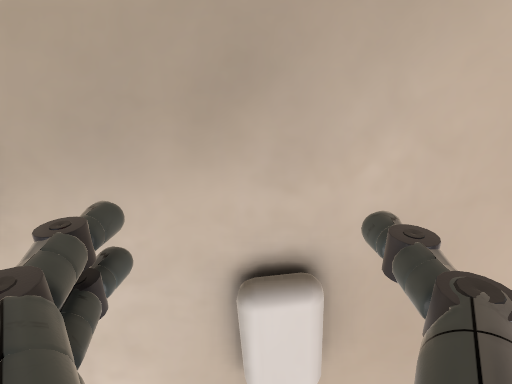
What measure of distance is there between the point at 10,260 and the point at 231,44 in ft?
0.677

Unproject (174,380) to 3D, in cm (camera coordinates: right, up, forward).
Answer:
(-7.3, -16.9, 24.0)

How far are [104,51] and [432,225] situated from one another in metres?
0.250

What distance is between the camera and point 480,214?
0.207m

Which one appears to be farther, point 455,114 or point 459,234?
point 459,234

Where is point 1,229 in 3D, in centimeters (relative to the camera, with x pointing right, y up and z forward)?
(-16.8, -2.5, 17.7)

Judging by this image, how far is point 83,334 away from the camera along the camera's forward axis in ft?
0.277

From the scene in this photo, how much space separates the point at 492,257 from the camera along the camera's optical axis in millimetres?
223

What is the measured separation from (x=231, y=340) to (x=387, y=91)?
0.739 feet

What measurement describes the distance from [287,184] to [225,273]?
0.275ft

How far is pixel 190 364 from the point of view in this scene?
23.5 centimetres

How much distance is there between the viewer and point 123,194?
176 millimetres

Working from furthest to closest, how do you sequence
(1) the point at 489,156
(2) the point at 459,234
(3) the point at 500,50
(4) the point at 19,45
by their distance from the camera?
(2) the point at 459,234, (1) the point at 489,156, (3) the point at 500,50, (4) the point at 19,45

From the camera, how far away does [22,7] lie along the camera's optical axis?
0.450 feet

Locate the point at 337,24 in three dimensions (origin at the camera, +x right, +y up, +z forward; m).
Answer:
(0.047, 0.096, 0.153)

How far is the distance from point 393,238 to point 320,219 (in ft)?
0.304

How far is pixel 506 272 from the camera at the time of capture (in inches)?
9.08

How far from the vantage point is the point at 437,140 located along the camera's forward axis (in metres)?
0.183

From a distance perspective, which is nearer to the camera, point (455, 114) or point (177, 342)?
point (455, 114)

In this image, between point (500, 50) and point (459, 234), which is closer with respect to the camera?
point (500, 50)

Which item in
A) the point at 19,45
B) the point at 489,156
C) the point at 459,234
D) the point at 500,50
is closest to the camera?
the point at 19,45

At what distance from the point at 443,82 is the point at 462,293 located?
15.1cm

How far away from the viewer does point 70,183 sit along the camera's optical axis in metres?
0.170
